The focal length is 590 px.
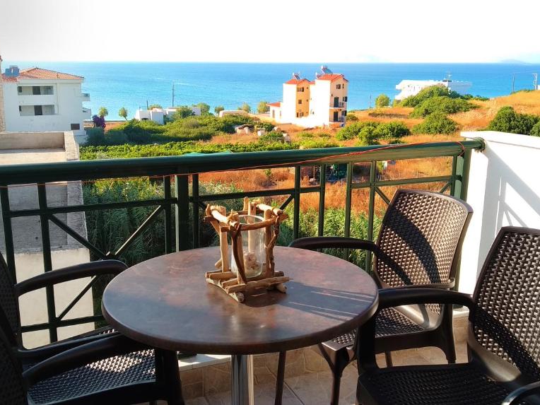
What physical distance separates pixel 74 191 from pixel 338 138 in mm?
17853

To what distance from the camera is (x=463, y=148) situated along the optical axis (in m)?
2.86

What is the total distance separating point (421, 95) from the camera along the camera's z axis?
118 ft

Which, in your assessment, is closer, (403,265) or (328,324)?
(328,324)

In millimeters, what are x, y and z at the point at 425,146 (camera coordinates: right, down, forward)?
(724, -260, 2723)

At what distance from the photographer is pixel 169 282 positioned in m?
1.63

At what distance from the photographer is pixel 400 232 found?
2290 millimetres

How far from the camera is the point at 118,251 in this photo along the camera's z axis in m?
2.25

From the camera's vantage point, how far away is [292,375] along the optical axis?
266 centimetres

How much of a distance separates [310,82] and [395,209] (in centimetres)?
4120

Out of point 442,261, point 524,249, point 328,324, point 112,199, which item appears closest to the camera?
point 328,324

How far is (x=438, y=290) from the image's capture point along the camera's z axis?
5.88 feet

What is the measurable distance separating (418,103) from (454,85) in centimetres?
1915

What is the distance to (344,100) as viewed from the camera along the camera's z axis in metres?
36.6

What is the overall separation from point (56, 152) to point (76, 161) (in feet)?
54.3

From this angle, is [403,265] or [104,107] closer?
[403,265]

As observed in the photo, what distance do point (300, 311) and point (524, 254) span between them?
761 millimetres

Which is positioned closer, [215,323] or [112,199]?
[215,323]

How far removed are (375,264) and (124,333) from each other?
124 cm

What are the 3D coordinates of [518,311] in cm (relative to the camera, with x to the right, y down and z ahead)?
(74, 32, 172)

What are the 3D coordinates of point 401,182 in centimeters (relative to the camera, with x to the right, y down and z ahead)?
(60, -9, 271)

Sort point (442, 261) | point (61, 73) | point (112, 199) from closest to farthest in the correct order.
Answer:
point (442, 261) < point (112, 199) < point (61, 73)

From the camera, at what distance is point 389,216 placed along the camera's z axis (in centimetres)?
231
